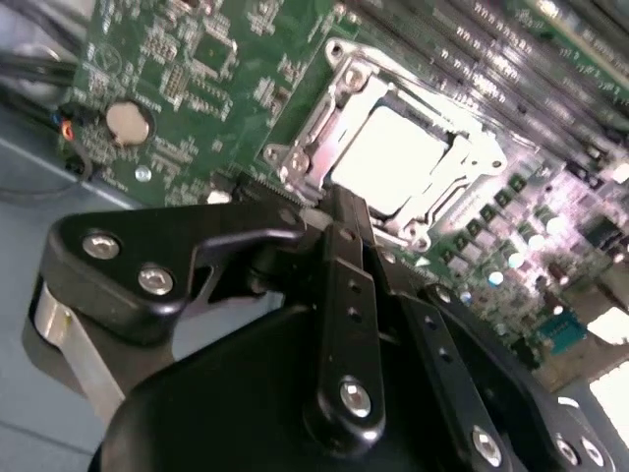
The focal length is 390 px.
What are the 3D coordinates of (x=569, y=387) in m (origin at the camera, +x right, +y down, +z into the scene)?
(0.147, 0.088, 0.221)

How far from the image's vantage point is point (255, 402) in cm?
6.2

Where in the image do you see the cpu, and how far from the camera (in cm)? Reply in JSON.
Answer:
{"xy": [393, 156], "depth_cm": 18.1}

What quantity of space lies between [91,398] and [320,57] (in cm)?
15.1

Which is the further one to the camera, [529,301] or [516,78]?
[529,301]

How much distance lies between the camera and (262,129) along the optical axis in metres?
0.186

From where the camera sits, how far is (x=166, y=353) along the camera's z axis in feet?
0.236

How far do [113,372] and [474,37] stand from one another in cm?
17.1

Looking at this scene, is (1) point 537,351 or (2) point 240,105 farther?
(1) point 537,351

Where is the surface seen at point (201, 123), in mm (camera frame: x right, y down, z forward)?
(-53, -53, 186)

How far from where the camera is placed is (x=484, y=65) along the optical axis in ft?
0.537

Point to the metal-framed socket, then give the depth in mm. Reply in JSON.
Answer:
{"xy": [324, 109], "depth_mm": 173}

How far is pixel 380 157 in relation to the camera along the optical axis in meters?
0.182

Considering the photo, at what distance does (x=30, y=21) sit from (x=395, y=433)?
231 millimetres

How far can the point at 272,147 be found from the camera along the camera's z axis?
190mm

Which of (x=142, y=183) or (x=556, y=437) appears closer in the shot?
(x=556, y=437)

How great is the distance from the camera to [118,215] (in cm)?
8.2

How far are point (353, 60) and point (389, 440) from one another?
14.6cm

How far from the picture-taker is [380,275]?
0.111 meters
